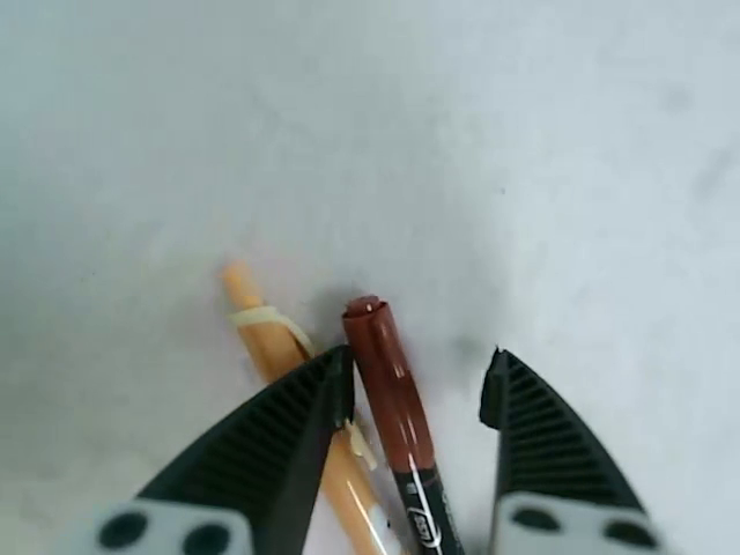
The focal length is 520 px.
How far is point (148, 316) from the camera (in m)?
0.138
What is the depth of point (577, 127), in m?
0.138
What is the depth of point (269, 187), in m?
0.134
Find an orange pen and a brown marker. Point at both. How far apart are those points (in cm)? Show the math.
Orange pen: pixel (260, 324), depth ≈ 13.5 cm
Brown marker: pixel (387, 382), depth ≈ 13.0 cm
Offset in the image plane ≈ 3.6 cm
Depth offset = 13.5 − 13.0 = 0.5 cm
Distance = √(offset in the image plane² + depth offset²) = √(3.6² + 0.5²) = 3.6 cm
